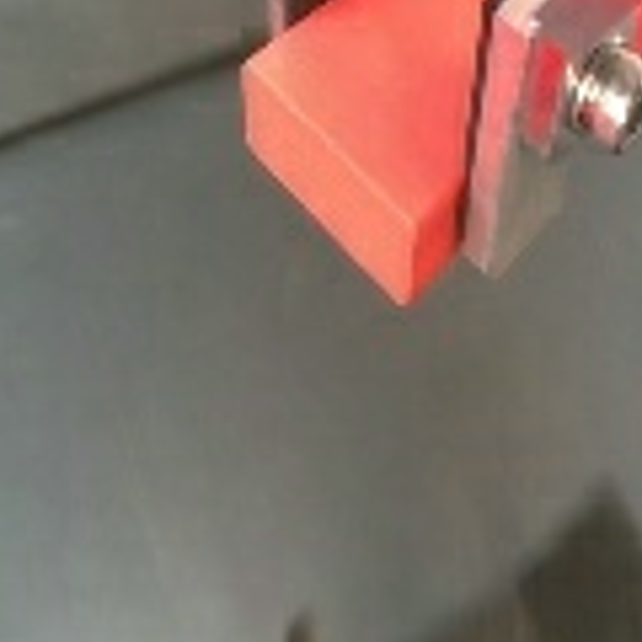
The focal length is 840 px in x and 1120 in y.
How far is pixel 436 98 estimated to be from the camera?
13.9cm

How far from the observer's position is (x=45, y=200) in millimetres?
339

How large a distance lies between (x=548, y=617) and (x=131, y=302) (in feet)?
0.563

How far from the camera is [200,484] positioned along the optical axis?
0.289 m

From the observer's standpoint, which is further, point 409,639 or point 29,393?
point 29,393

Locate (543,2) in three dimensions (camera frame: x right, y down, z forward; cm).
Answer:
(2.9, -3.1, 10.8)

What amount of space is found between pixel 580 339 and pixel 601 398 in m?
0.020

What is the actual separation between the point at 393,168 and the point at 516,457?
7.03 inches

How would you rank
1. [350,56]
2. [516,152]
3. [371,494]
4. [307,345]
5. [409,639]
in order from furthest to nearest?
[307,345] > [371,494] > [409,639] > [350,56] > [516,152]

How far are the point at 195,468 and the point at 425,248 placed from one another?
0.178 m

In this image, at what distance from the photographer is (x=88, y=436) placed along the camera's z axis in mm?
297

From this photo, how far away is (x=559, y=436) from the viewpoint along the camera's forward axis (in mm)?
296

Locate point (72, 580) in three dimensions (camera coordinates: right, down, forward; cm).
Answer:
(-8.0, 6.3, 27.6)

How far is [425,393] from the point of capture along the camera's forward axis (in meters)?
0.303

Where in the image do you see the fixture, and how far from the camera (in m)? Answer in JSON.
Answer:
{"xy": [377, 104], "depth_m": 0.139}

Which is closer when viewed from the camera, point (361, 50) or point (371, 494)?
point (361, 50)

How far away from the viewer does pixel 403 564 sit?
27.7cm

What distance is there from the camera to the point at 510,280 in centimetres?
32.3
